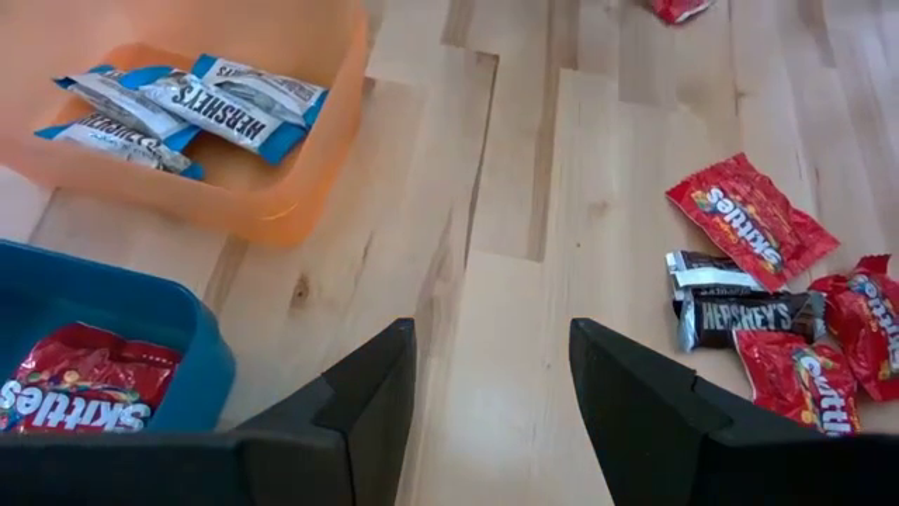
Would the hand remain short of the blue tray seen at (61, 288) following a 0.05m forward move along its axis?
Answer: Yep.
How far apart sideways are the gripper tips and the blue tray seen at (61, 288), and in what direction?
Answer: 0.182m left.
Is the separation between the packet seen at (863, 293) and the tool tip below 0.62m?
Answer: Yep.
Please estimate the fingertips' distance from the red candy seen at (769, 236).
Answer: Roughly 0.246m.
